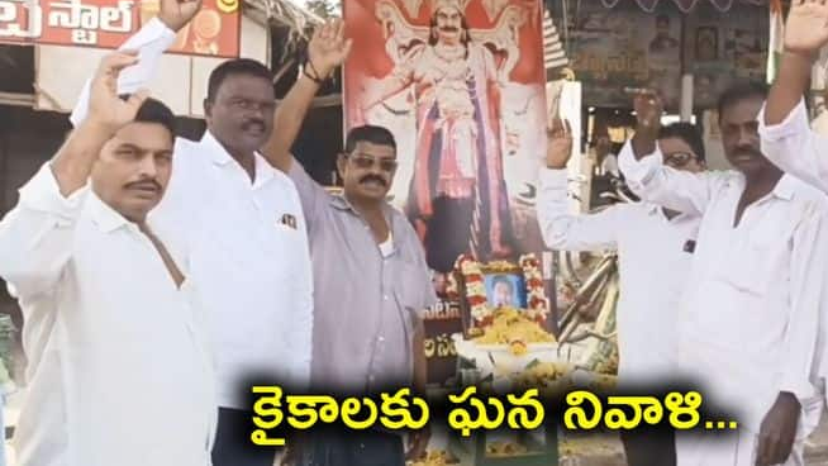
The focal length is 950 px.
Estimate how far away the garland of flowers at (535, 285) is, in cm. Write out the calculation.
Edges: (533, 253), (544, 326)
Real size ≈ 34.8 cm
Size in the image = √((544 − 533)² + (326 − 253)²) = 74 px
Depth = focal length × real size / size in the image = 950 × 34.8 / 74 = 446.8 cm
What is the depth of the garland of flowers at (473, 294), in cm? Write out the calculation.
Edges: (467, 255), (480, 332)
Real size ≈ 36.2 cm
Size in the image = √((480 − 467)² + (332 − 255)²) = 78 px
Depth = focal length × real size / size in the image = 950 × 36.2 / 78 = 440.9 cm
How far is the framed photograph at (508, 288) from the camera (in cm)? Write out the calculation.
Edges: (485, 290), (526, 290)
Real size ≈ 18.9 cm
Size in the image = 526 − 485 = 41 px
Depth = focal length × real size / size in the image = 950 × 18.9 / 41 = 437.9 cm
